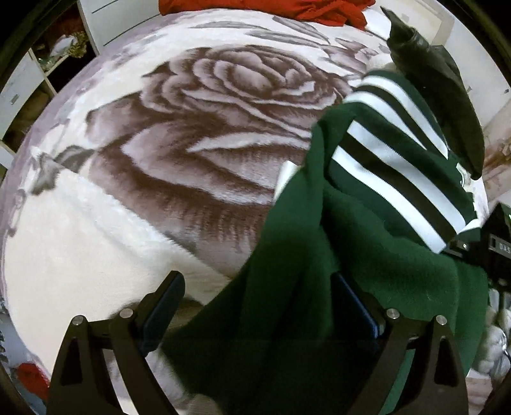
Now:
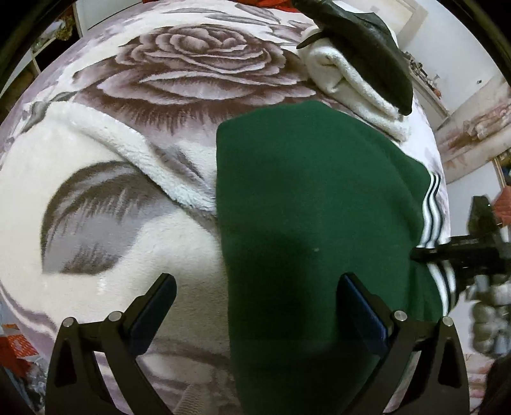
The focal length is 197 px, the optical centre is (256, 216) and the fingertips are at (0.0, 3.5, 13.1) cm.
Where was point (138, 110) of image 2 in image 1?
[199, 212]
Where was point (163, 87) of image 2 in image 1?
[229, 166]
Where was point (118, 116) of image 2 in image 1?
[167, 219]
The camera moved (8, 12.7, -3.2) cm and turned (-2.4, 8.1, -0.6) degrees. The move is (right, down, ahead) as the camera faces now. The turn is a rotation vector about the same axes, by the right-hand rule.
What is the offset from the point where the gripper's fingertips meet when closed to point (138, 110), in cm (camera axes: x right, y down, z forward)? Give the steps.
In image 1: (199, 212)
Lens distortion: too large to triangulate
Estimated depth: about 19.4 cm
Right of the camera: about -15.4 cm
Down from the camera: about -13.7 cm
From the fingertips = (right, down, depth) - fingertips = (-15.4, -13.7, 19.4) - (0.0, 3.5, 13.1) = (-15.4, -17.2, 6.3) cm
Between the fingers? no
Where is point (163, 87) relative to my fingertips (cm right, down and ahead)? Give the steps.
In image 1: (229, 166)
Lens distortion: too large to triangulate
Estimated depth: about 21.3 cm
Right of the camera: about -13.3 cm
Down from the camera: about -18.3 cm
From the fingertips = (right, down, depth) - fingertips = (-13.3, -18.3, 21.3) - (0.0, 3.5, 13.1) = (-13.3, -21.8, 8.2) cm
Between the fingers? no
